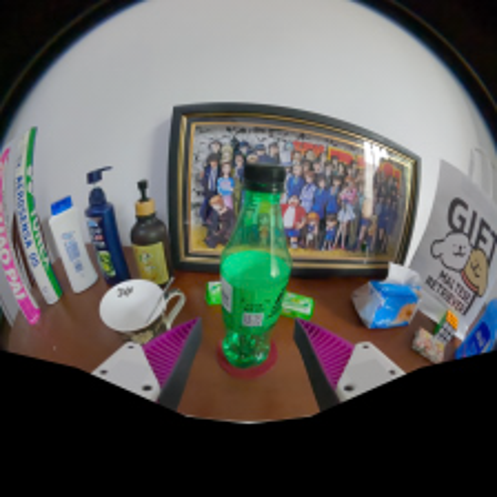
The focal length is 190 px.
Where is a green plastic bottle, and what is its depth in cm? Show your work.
Position in the image: (256, 260)
Opposite edges: (220, 266), (289, 266)
Size in pixels = 289 − 220 = 69 px
Actual size ≈ 5.6 cm
Distance = focal length × actual size ÷ size in pixels = 190 × 5.6 ÷ 69 = 15.4 cm
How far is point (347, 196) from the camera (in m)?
0.38
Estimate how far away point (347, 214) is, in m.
0.39
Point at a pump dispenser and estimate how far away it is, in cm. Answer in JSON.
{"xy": [149, 234], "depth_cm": 30.3}
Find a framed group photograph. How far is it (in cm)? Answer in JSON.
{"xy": [349, 198], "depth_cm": 37.6}
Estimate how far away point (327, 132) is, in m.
0.32
